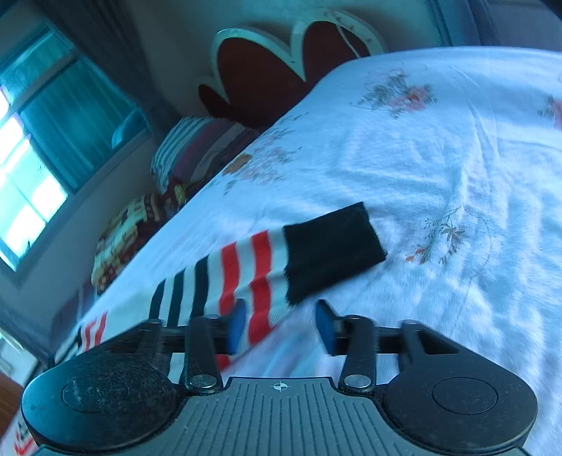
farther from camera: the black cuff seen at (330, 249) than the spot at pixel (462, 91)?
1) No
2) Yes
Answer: 1) No
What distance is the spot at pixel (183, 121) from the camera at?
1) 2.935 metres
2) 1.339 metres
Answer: 2) 1.339 metres
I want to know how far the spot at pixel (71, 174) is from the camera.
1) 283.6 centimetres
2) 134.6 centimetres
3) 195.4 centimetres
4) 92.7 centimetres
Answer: 2) 134.6 centimetres
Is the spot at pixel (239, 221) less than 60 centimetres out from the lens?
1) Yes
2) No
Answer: 1) Yes
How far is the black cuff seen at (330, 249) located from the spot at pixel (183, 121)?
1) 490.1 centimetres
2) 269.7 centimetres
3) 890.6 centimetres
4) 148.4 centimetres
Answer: 4) 148.4 centimetres
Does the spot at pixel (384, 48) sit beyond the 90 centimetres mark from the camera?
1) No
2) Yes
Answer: 1) No
